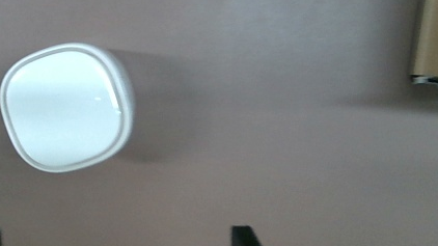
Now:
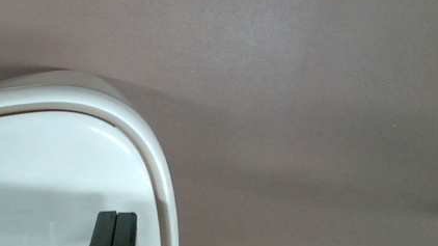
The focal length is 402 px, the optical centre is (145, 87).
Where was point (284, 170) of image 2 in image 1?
[228, 84]
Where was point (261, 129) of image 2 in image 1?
[207, 60]
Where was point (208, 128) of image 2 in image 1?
[174, 64]
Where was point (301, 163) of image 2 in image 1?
[239, 78]
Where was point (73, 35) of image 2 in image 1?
[88, 24]
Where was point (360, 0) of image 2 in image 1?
out of view
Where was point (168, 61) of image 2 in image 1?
[143, 29]
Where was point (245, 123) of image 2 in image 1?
[196, 58]
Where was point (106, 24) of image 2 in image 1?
[104, 15]
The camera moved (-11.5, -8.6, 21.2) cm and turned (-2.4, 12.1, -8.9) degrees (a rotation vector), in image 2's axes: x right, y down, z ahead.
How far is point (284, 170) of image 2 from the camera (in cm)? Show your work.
In image 1: (228, 84)
Lens distortion: small
Corrected for the turn = (228, 84) rotated by (2.4, -12.1, 8.9) degrees = (143, 73)
Shift in x = 143 - 284 = -141 px
Pixels from centre = 143 - 145 = -2 px
Depth = (focal length * move right - pixels from centre * move ahead) / shift = (402 * (-11.5) - (-2) * 21.2) / (-141) = (-4623 - (-42.4)) / (-141) = -4580.6 / (-141) = 32.5 cm
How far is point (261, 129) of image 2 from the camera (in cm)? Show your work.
In image 1: (207, 60)
Lens distortion: small
Corrected for the turn = (207, 60) rotated by (2.4, -12.1, 8.9) degrees = (127, 47)
Shift in x = 127 - 261 = -134 px
Pixels from centre = 127 - 145 = -18 px
Depth = (focal length * move right - pixels from centre * move ahead) / shift = (402 * (-11.5) - (-18) * 21.2) / (-134) = (-4623 - (-381.6)) / (-134) = -4241.4 / (-134) = 31.7 cm
